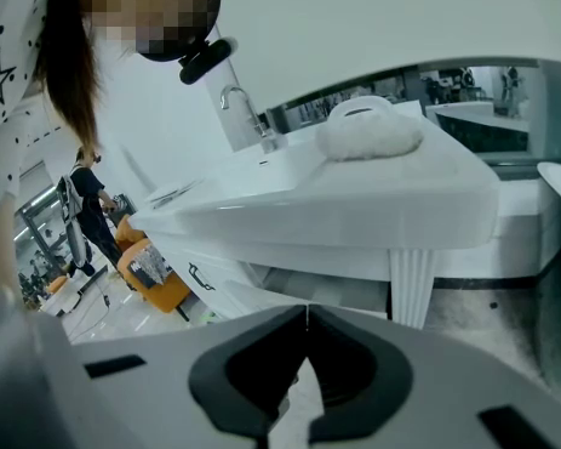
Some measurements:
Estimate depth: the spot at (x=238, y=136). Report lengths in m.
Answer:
0.851 m.
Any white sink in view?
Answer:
Yes.
